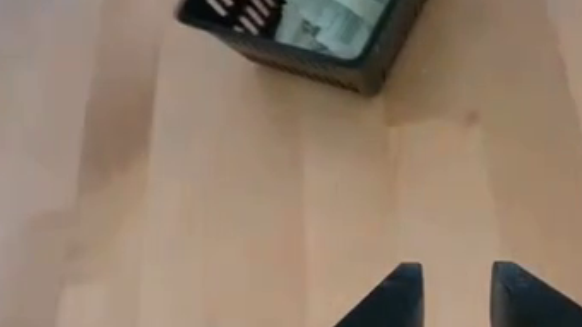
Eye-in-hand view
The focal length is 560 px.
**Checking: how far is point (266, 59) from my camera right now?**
30.2 cm.

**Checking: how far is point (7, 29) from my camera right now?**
44.5 cm.

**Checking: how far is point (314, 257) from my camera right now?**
27.2 cm.

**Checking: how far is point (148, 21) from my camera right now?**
39.2 cm.

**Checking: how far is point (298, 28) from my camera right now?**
30.1 cm.

